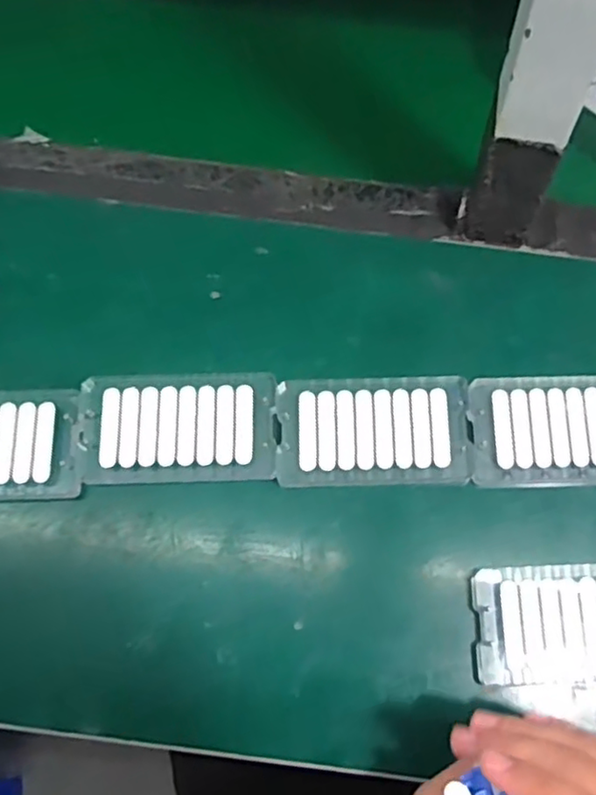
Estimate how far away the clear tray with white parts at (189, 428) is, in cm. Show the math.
Edges: (80, 433), (274, 428)
Physical span: about 12.3 cm
Span in the image = sqrt((274 - 80)^2 + (433 - 428)^2) = 194 px
Focal length: about 630 px
Depth = focal length * physical span / span in the image = 630 * 12.3 / 194 = 39.9 cm
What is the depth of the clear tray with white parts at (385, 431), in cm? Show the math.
Edges: (279, 434), (466, 430)
Physical span: about 11.9 cm
Span in the image = sqrt((466 - 279)^2 + (434 - 430)^2) = 187 px
Depth = focal length * physical span / span in the image = 630 * 11.9 / 187 = 40.1 cm
